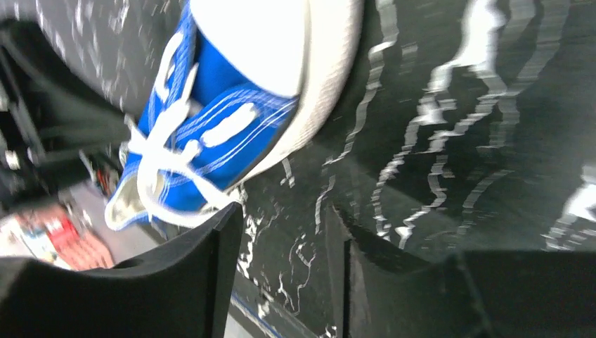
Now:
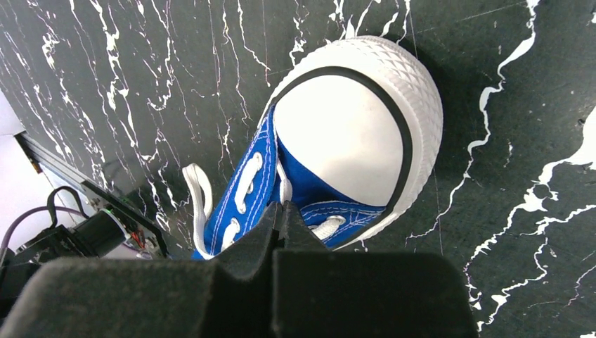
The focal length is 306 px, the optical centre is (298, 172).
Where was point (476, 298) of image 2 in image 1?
[383, 232]
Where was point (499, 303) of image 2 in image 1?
[403, 237]
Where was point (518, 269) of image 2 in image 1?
[417, 195]
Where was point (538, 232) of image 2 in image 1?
[432, 149]
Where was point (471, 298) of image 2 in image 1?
[380, 233]
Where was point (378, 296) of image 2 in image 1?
on the gripper
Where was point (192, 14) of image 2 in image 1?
out of view
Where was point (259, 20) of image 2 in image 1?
out of view
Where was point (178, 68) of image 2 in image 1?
out of view
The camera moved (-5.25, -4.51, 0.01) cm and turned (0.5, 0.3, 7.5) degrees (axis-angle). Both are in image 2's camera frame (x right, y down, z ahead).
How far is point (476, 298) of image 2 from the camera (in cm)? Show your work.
Same point in image 1: (383, 232)
Lens distortion: small
Without the rotation = (383, 232) rotated by (-0.5, -0.3, -7.5) degrees = (389, 223)
Shift in x = 389 - 476 = -87 px
Pixels from centre = 389 - 298 = 91 px
Depth = (focal length * move right - pixels from centre * move ahead) / shift = (306 * (-5.25) - 91 * 0.01) / (-87) = (-1606.5 - 0.91) / (-87) = -1607.41 / (-87) = 18.5 cm
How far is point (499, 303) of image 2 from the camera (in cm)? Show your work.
Same point in image 1: (403, 237)
Lens distortion: small
Without the rotation = (403, 237) rotated by (-0.5, -0.3, -7.5) degrees = (409, 225)
Shift in x = 409 - 499 = -90 px
Pixels from centre = 409 - 298 = 111 px
Depth = (focal length * move right - pixels from centre * move ahead) / shift = (306 * (-5.25) - 111 * 0.01) / (-90) = (-1606.5 - 1.11) / (-90) = -1607.61 / (-90) = 17.9 cm
